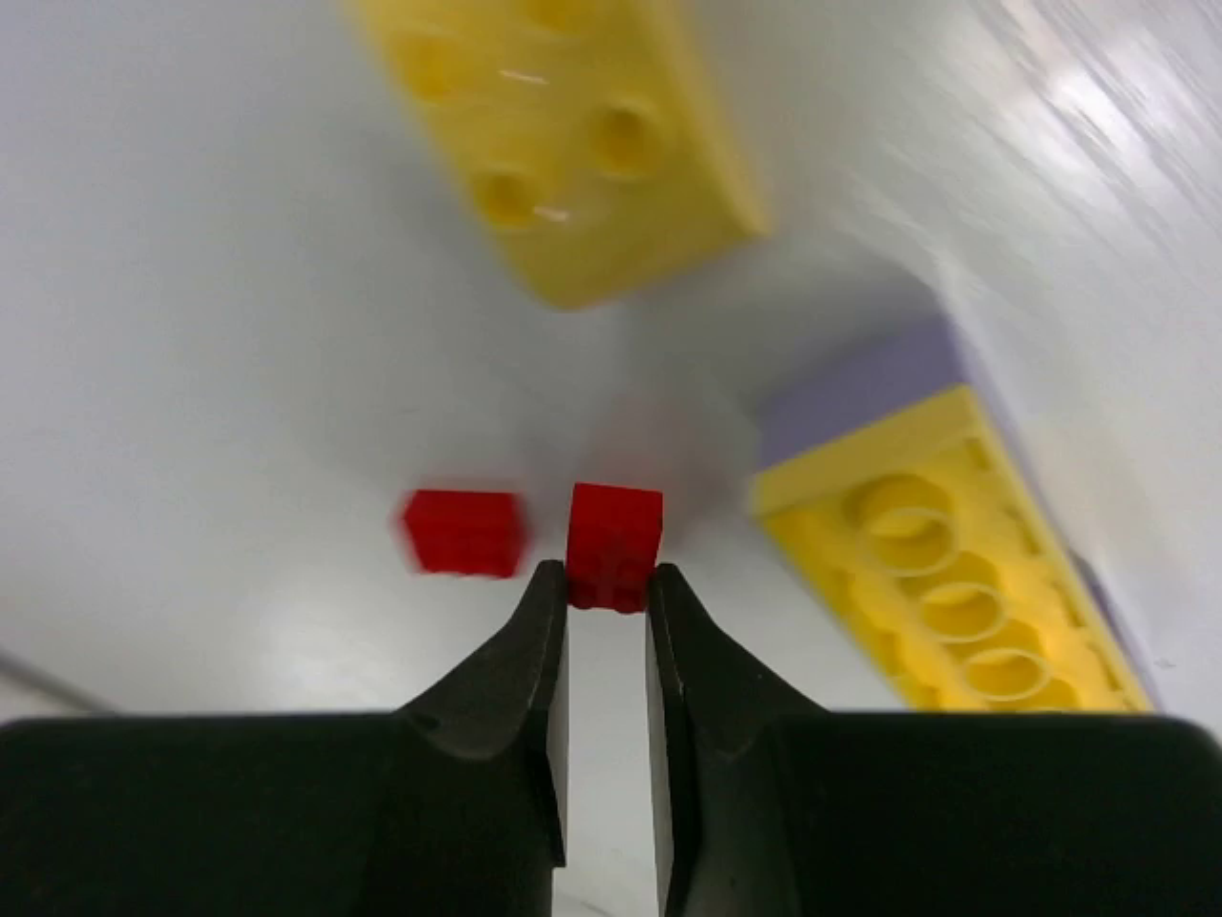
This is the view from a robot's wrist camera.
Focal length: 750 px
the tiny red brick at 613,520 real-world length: 0.022 m
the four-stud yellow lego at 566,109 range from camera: 0.085 m
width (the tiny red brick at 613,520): 0.015 m
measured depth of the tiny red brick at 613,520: 0.128 m
